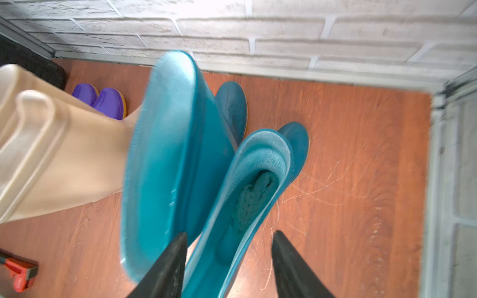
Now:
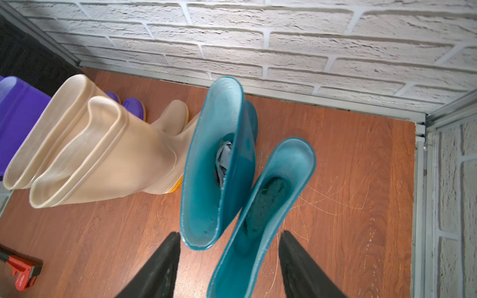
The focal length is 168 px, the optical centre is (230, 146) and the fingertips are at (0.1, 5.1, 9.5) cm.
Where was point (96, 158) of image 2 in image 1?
[33, 167]
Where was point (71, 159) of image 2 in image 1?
[11, 168]
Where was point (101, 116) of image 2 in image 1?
[40, 115]
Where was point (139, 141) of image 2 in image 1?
[95, 141]
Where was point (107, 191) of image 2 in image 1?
[69, 199]
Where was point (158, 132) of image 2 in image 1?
[125, 127]
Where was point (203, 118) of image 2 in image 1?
[150, 109]
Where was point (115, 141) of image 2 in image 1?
[55, 144]
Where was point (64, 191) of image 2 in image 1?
[3, 208]
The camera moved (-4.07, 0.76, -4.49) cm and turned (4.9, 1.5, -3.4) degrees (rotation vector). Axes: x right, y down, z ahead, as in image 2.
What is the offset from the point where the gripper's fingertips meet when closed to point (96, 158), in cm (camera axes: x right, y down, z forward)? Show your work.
Match in image 1: (33, 167)
Lens distortion: small
Without the rotation = (33, 167) rotated by (-4.9, -1.5, 3.4) degrees = (18, 170)
Parallax in x = 18 - 96 = -78 px
Pixels from centre = 18 - 230 = -212 px
Depth = (focal length * move right - pixels from centre * move ahead) / parallax = (168 * (-4.07) - (-212) * (-4.49)) / (-78) = (-683.76 - 951.88) / (-78) = -1635.64 / (-78) = 21.0 cm
Right of the camera = (x - centre x) * depth / focal length = (96 - 230) * 21.0 / 168 = -16.8 cm
Down from the camera = (y - centre y) * depth / focal length = (158 - 146) * 21.0 / 168 = 1.5 cm
From the fingertips = (right, down, depth) - fingertips = (-16.8, 1.5, 21.0) - (0.1, 5.1, 9.5) = (-16.9, -3.6, 11.5) cm
If I closed now, would that point be between the fingertips? no
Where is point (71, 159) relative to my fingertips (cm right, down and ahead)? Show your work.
Match in image 1: (11, 168)
Lens distortion: small
Without the rotation = (11, 168) rotated by (-4.9, -1.5, 3.4) degrees = (-5, 170)
Parallax in x = -5 - 71 = -76 px
Pixels from centre = -5 - 230 = -235 px
Depth = (focal length * move right - pixels from centre * move ahead) / parallax = (168 * (-4.07) - (-235) * (-4.49)) / (-76) = (-683.76 - 1055.15) / (-76) = -1738.91 / (-76) = 22.9 cm
Right of the camera ≈ -21.7 cm
Down from the camera ≈ 1.6 cm
From the fingertips = (right, down, depth) - fingertips = (-21.7, 1.6, 22.9) - (0.1, 5.1, 9.5) = (-21.8, -3.5, 13.4) cm
If I closed now, would that point be between the fingertips? no
